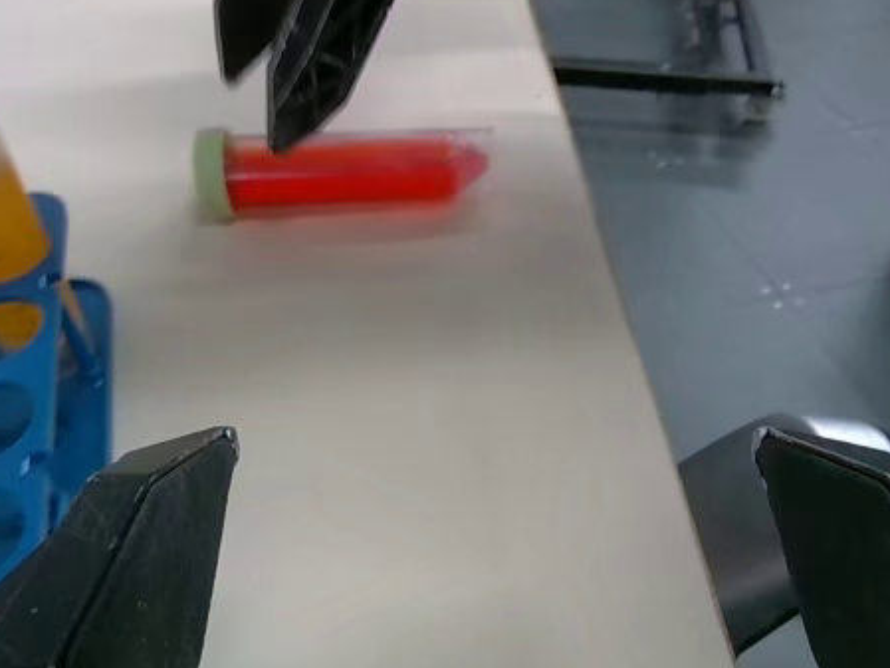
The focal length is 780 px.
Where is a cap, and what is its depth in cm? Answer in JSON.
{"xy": [211, 139], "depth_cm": 30.2}
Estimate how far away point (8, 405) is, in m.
0.201
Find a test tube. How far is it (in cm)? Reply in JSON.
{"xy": [343, 169], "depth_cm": 29.9}
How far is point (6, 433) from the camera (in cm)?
20.1
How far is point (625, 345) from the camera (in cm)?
26.4
